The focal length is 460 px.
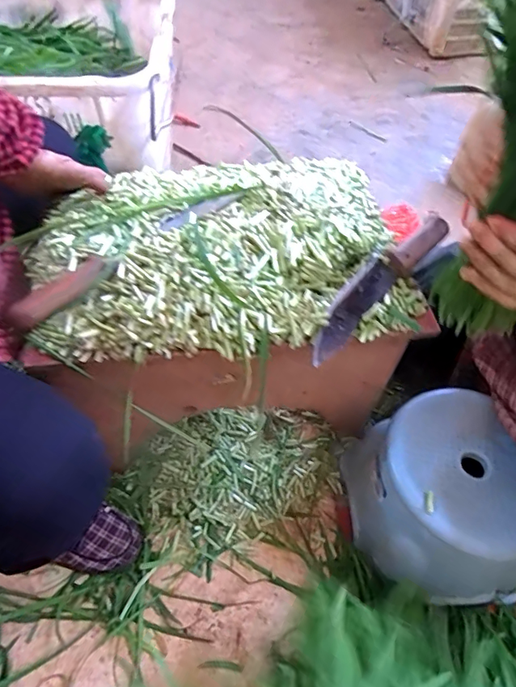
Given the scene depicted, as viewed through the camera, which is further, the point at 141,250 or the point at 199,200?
the point at 199,200

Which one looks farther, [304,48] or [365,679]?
[304,48]

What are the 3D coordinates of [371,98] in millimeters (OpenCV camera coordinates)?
(338, -730, 1379)

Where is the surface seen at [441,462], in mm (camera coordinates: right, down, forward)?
(221, 143, 555)

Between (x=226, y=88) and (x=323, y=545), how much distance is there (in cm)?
124.2

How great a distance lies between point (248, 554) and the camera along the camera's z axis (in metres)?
0.640

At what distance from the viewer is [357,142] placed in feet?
3.968

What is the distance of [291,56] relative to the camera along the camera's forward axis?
1.469 m

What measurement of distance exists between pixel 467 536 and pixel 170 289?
1.366 ft

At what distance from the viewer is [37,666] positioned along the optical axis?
55.4 centimetres

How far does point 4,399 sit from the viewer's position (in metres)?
0.379

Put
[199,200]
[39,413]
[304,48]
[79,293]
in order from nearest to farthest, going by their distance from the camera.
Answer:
[39,413] < [79,293] < [199,200] < [304,48]

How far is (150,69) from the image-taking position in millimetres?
748

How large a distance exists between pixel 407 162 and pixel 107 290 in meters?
0.958

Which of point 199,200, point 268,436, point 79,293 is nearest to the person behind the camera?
point 79,293

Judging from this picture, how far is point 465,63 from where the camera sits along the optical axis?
4.463 ft

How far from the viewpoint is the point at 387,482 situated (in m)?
0.543

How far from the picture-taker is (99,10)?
0.942 meters

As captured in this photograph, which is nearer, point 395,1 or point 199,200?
point 199,200

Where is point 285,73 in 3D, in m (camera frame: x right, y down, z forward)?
(0.083, -0.823, 1.414)

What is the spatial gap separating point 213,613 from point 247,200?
0.523 meters

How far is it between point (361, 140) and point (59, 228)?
92.1 centimetres

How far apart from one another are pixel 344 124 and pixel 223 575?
114.5 centimetres
